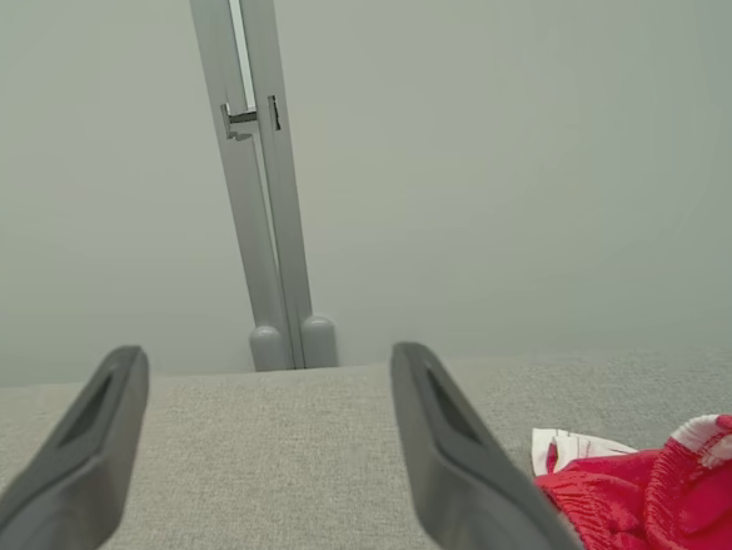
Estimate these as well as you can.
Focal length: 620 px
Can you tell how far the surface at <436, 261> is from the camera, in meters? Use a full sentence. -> The surface at <436, 261> sits 0.692 m from the camera.
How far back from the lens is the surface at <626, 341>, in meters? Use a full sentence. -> The distance between the camera and the surface at <626, 341> comes out to 0.742 m.
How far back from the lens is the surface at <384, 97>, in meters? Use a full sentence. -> The distance between the camera and the surface at <384, 97> comes out to 0.616 m.
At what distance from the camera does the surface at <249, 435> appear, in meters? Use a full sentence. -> The surface at <249, 435> has a depth from the camera of 0.358 m.
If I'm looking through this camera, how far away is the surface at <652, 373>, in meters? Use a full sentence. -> In camera coordinates, the surface at <652, 373> has a depth of 0.407 m.
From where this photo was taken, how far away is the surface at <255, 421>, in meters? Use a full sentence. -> From where the picture was taken, the surface at <255, 421> is about 0.371 m away.
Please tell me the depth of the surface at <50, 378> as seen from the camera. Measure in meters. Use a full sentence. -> The surface at <50, 378> appears at a camera distance of 0.725 m.
